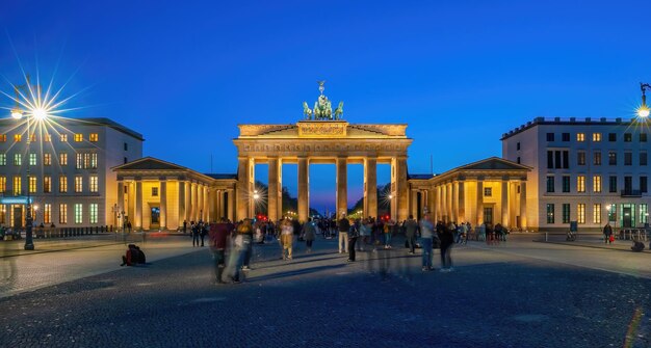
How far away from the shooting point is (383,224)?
127ft

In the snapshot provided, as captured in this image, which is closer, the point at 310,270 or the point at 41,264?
the point at 310,270

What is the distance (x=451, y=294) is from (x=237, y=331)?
6623 millimetres

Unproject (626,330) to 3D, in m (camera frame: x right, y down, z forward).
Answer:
(5.06, 2.64, 10.38)

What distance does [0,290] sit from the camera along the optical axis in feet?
55.0

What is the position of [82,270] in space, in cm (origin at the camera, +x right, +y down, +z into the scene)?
(-900, 358, 2291)

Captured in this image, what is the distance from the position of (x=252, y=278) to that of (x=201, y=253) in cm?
1434

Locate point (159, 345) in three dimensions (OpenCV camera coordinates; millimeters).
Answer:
(-2536, 2623, 9453)

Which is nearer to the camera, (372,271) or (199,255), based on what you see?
(372,271)

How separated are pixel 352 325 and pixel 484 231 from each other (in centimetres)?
4392

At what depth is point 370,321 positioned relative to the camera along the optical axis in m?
11.4

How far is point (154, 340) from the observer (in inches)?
388

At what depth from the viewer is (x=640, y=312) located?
40.6ft

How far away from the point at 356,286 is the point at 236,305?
14.9ft

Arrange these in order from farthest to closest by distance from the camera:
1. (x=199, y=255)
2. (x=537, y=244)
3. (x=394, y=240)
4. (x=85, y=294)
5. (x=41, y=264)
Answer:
(x=394, y=240) → (x=537, y=244) → (x=199, y=255) → (x=41, y=264) → (x=85, y=294)

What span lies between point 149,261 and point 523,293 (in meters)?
18.0

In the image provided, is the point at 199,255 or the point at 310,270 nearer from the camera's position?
the point at 310,270

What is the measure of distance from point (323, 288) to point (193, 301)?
3839 millimetres

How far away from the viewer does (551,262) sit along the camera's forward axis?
1022 inches

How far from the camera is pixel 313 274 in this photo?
67.3ft

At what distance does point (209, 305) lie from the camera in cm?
1354

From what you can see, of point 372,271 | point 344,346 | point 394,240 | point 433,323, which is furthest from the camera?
point 394,240

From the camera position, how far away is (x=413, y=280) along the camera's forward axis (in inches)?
729
